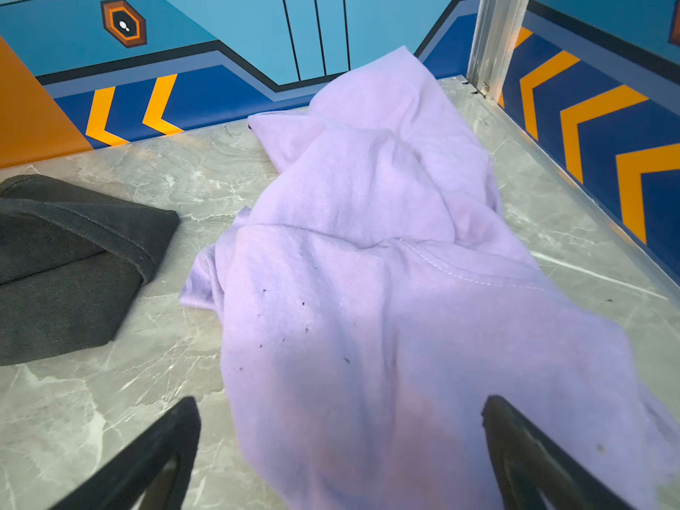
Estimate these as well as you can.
Q: distance between the spot at [282, 66] and the spot at [577, 103]? (Unit: centimetres) approx. 35.7 cm
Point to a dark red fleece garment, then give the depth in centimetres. I don't see a dark red fleece garment.
